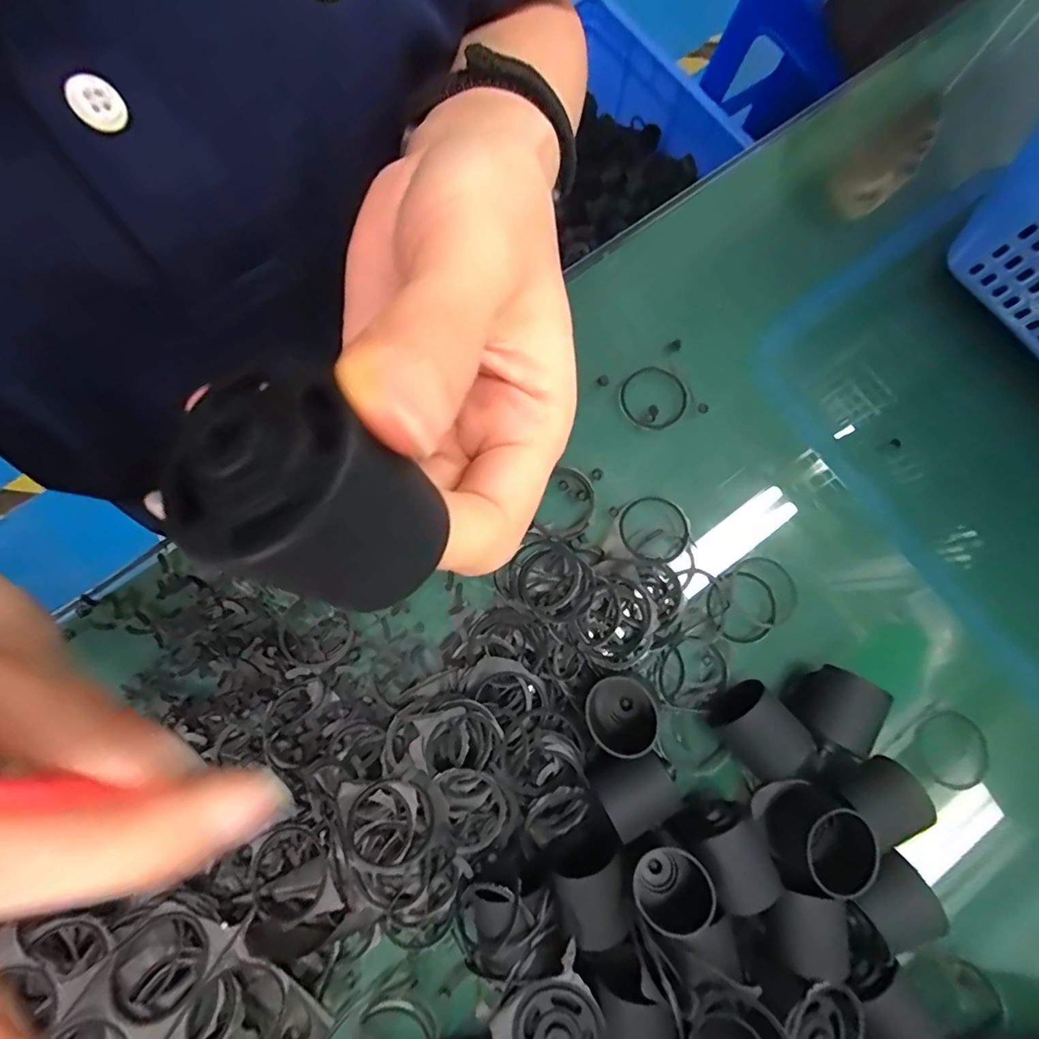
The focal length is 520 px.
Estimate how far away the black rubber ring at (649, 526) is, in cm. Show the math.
Edges: (618, 530), (689, 530)
True span: about 3.5 cm
Span in pixels = 689 - 618 = 71 px
Distance = focal length * true span / span in pixels = 520 * 3.5 / 71 = 25.6 cm
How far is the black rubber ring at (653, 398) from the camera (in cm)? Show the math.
Edges: (618, 398), (688, 398)
True span: about 3.7 cm
Span in pixels = 688 - 618 = 70 px
Distance = focal length * true span / span in pixels = 520 * 3.7 / 70 = 27.5 cm
